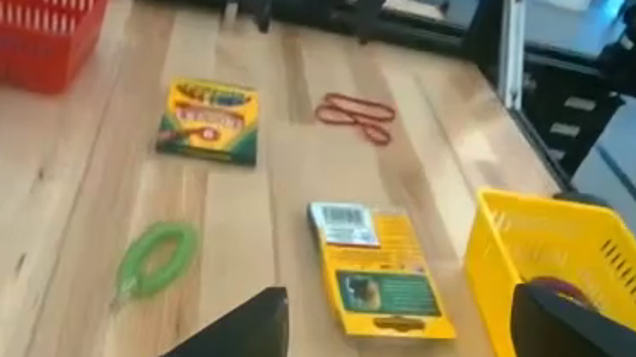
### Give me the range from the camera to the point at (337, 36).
67 centimeters or so.

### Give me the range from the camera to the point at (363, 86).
58 centimeters or so.

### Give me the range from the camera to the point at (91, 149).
39 centimeters or so.

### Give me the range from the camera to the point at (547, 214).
37 centimeters or so.

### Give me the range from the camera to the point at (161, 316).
29 centimeters or so.

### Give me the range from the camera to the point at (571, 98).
74 centimeters or so.

